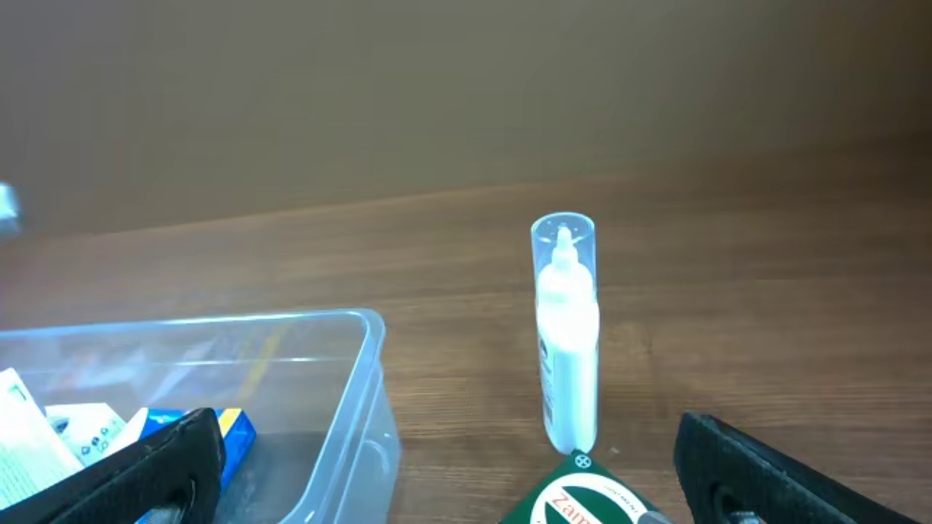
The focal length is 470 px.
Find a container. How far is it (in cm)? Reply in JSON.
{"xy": [286, 366], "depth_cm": 29.6}
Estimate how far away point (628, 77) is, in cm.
52.3
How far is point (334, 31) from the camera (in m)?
0.52
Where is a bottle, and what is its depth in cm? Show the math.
Position in the image: (564, 230)
Endpoints: (538, 334), (598, 331)
Size in the image = sqrt((598 - 538)**2 + (334 - 331)**2) = 60 px
True size ~ 2.8 cm
Depth = focal length * true size / size in the image = 470 * 2.8 / 60 = 21.9 cm
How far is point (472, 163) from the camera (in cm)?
59.3
